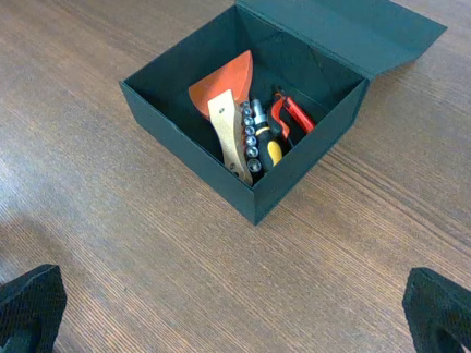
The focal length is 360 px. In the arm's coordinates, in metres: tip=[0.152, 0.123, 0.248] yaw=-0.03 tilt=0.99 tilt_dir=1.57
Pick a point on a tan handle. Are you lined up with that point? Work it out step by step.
Tan handle: pixel (226, 117)
Spot straight below the gripper: (246, 348)
Offset right in the picture ≈ -0.020 m
Offset up in the picture ≈ 0.232 m
Picture right, in the arm's axes = (cos(yaw), sin(yaw)) = (cos(-0.03), sin(-0.03)) = (1.000, -0.030)
Picture up, in the arm's axes = (-sin(yaw), cos(yaw)) = (0.030, 1.000)
Move = offset right × picture right + offset up × picture up = -0.020 × (1.000, -0.030) + 0.232 × (0.030, 1.000) = (-0.013, 0.233) m
Target = tip + move = (0.152, 0.123) + (-0.013, 0.233) = (0.139, 0.356) m
Distance to move = √((-0.013)² + 0.233²) = 0.233 m
Lined up (within 0.02 m)? 0.233 ≥ 0.02, so no
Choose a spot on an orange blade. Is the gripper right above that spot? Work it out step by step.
Orange blade: pixel (230, 76)
Spot straight below the gripper: (246, 348)
Offset right in the picture ≈ -0.016 m
Offset up in the picture ≈ 0.293 m
Picture right, in the arm's axes = (cos(yaw), sin(yaw)) = (cos(-0.03), sin(-0.03)) = (1.000, -0.030)
Picture up, in the arm's axes = (-sin(yaw), cos(yaw)) = (0.030, 1.000)
Move = offset right × picture right + offset up × picture up = -0.016 × (1.000, -0.030) + 0.293 × (0.030, 1.000) = (-0.007, 0.293) m
Target = tip + move = (0.152, 0.123) + (-0.007, 0.293) = (0.145, 0.416) m
Distance to move = √((-0.007)² + 0.293²) = 0.293 m
Lined up (within 0.02 m)? 0.293 ≥ 0.02, so no
